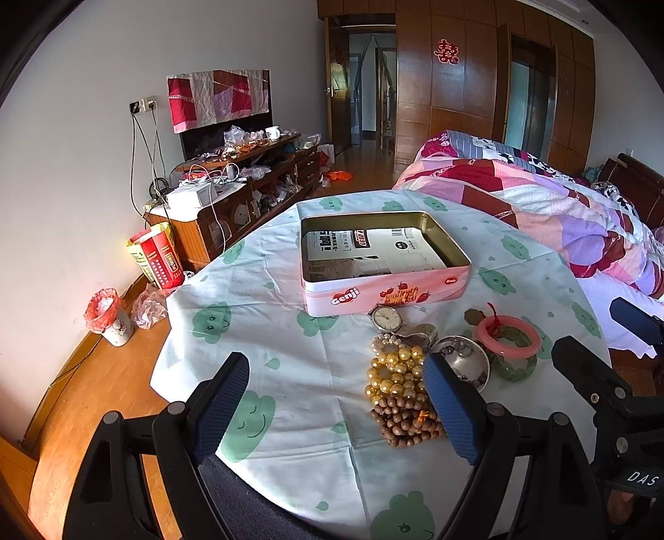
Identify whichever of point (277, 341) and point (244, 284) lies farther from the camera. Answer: point (244, 284)
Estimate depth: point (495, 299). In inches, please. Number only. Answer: 11.1
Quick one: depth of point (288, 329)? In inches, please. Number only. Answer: 10.2
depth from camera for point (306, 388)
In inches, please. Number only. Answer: 8.1
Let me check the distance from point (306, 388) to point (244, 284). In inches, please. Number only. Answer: 6.2
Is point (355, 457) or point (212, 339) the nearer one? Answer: point (355, 457)
